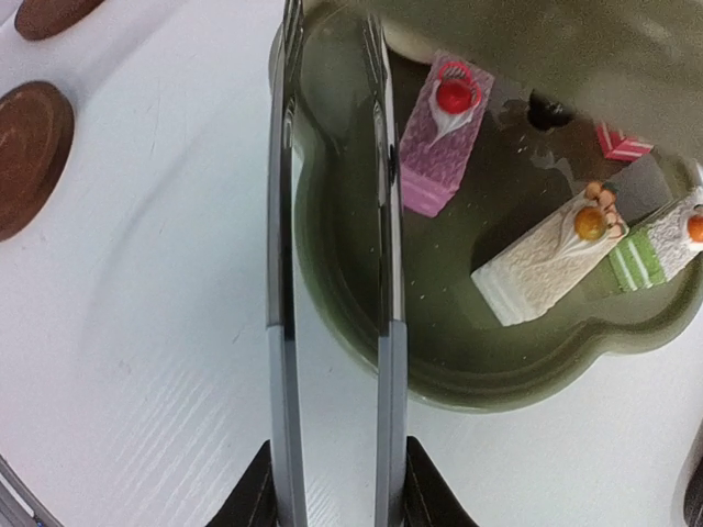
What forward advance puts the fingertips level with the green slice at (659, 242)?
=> 5.7 cm
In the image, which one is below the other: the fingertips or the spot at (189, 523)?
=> The spot at (189, 523)
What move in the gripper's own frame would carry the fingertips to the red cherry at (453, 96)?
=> Right: 4.3 cm, up: 8.8 cm, forward: 8.3 cm
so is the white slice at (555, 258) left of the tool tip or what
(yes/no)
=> No
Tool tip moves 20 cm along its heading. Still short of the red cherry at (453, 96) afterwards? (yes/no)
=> No
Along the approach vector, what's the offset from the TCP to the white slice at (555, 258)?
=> 5.2 cm
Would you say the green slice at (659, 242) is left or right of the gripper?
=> Right
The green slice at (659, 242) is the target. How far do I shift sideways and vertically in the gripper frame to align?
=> Right: 14.3 cm, up: 4.0 cm
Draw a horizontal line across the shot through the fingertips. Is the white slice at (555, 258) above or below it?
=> Above
